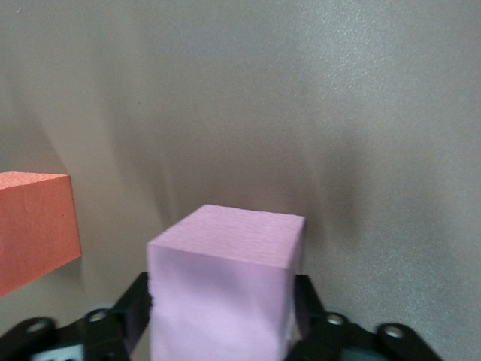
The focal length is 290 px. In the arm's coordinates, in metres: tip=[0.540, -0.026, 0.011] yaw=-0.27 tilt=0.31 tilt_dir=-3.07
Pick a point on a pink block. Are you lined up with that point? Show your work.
Pink block: pixel (222, 266)
Going straight down, the gripper lands at: (224, 293)
Error right in the image ≈ 0.016 m
Error up in the image ≈ 0.040 m
Image right, in the arm's axes = (cos(yaw), sin(yaw)) = (cos(-0.27), sin(-0.27)) = (0.964, -0.267)
Image up, in the arm's axes = (-sin(yaw), cos(yaw)) = (0.267, 0.964)
Move = error right × image right + error up × image up = 0.016 × (0.964, -0.267) + 0.040 × (0.267, 0.964) = (0.026, 0.034) m
Goal = tip + move = (0.540, -0.026) + (0.026, 0.034) = (0.566, 0.008) m
Length of the move = √(0.026² + 0.034²) = 0.043 m
Lined up (within 0.02 m)? 0.043 ≥ 0.02, so no
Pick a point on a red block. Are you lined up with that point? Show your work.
Red block: pixel (39, 232)
Going straight down, the gripper lands at: (224, 293)
Error right in the image ≈ -0.124 m
Error up in the image ≈ 0.028 m
Image right, in the arm's axes = (cos(yaw), sin(yaw)) = (cos(-0.27), sin(-0.27)) = (0.964, -0.267)
Image up, in the arm's axes = (-sin(yaw), cos(yaw)) = (0.267, 0.964)
Move = error right × image right + error up × image up = -0.124 × (0.964, -0.267) + 0.028 × (0.267, 0.964) = (-0.112, 0.060) m
Goal = tip + move = (0.540, -0.026) + (-0.112, 0.060) = (0.428, 0.034) m
Length of the move = √((-0.112)² + 0.060²) = 0.127 m
Lined up (within 0.02 m)? 0.127 ≥ 0.02, so no
